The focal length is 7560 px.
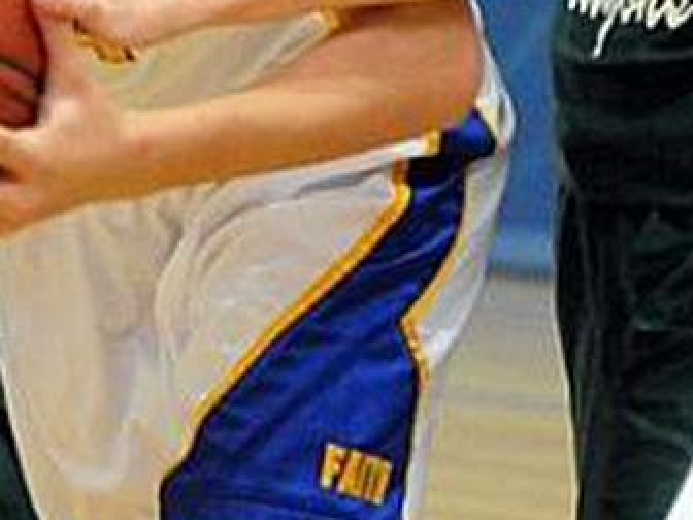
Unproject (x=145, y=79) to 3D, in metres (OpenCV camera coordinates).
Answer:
(-0.16, -0.15, 6.11)

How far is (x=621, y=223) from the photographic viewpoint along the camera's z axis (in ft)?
20.0

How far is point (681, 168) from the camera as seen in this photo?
6.01 meters

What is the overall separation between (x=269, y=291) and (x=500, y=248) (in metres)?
20.3

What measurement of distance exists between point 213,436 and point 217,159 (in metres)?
0.83

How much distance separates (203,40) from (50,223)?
281mm

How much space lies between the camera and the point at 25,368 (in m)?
6.44

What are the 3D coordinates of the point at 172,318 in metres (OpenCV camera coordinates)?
(-0.14, 0.05, 6.18)

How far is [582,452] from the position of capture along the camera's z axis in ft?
20.0

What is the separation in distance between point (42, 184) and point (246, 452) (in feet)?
3.45

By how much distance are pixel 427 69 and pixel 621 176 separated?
0.70 m

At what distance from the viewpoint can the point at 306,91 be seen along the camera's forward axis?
5291 mm

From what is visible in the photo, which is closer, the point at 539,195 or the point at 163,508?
the point at 163,508

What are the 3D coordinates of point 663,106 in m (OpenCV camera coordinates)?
(0.25, -0.12, 6.03)

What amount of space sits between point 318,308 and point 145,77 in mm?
257

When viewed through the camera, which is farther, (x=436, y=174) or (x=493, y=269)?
(x=493, y=269)

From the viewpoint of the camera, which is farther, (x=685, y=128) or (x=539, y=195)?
(x=539, y=195)

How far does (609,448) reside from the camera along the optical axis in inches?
235

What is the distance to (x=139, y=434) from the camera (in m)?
6.28

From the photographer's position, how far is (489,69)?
20.3ft

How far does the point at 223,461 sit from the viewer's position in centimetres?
594
